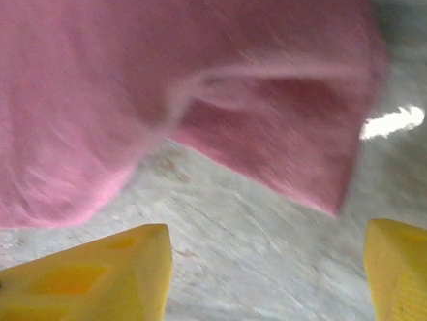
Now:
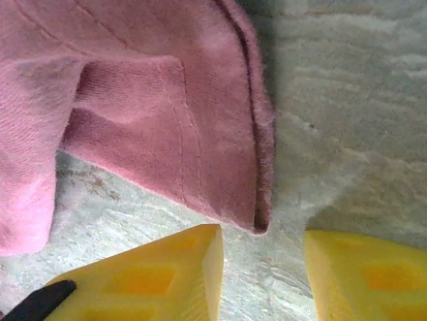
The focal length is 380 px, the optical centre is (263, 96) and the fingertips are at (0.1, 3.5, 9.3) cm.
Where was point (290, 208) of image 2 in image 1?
[363, 197]
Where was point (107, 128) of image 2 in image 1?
[208, 114]
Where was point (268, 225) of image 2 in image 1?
[344, 210]
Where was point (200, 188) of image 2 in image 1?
[291, 176]
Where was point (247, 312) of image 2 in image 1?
[291, 291]
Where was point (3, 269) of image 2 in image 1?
[20, 244]
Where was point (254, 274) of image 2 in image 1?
[310, 256]
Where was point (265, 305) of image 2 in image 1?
[313, 285]
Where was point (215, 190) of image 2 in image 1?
[304, 177]
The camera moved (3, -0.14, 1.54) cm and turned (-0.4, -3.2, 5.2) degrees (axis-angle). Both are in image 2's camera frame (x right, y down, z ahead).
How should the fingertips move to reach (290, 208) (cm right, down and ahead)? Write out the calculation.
In image 1: (363, 197)
Lens distortion: small
With the camera's turn undone = (363, 197) rotated by (0.4, 3.2, -5.2) degrees = (395, 185)
Shift in x = 395 - 290 = 105 px
Pixels from centre = 395 - 263 = 132 px
Depth = (focal length · move right - pixels from centre · move ahead) / shift = (380 · 3 - 132 · 1.54) / 105 = (1140 - 203.28) / 105 = 936.72 / 105 = 8.9 cm
Right of the camera = (x - centre x) · depth / focal length = (290 - 263) · 8.9 / 380 = 0.6 cm
Down from the camera = (y - centre y) · depth / focal length = (208 - 96) · 8.9 / 380 = 2.6 cm
From the fingertips = (right, down, depth) - fingertips = (0.6, 2.6, 8.9) - (0.1, 3.5, 9.3) = (0.5, -0.9, -0.4) cm
If I closed now, would that point be between the fingertips? yes
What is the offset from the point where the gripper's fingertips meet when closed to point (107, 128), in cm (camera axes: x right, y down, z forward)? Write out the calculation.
In image 1: (208, 114)
Lens distortion: small
With the camera's turn undone = (208, 114) rotated by (0.4, 3.2, -5.2) degrees = (231, 115)
Shift in x = 231 - 107 = 124 px
Pixels from centre = 231 - 263 = -32 px
Depth = (focal length · move right - pixels from centre · move ahead) / shift = (380 · 3 - (-32) · 1.54) / 124 = (1140 - (-49.28)) / 124 = 1189.28 / 124 = 9.6 cm
Right of the camera = (x - centre x) · depth / focal length = (107 - 263) · 9.6 / 380 = -3.9 cm
Down from the camera = (y - centre y) · depth / focal length = (128 - 96) · 9.6 / 380 = 0.8 cm
From the fingertips = (right, down, depth) - fingertips = (-3.9, 0.8, 9.6) - (0.1, 3.5, 9.3) = (-4.0, -2.7, 0.3) cm
If I closed now, would that point be between the fingertips? no
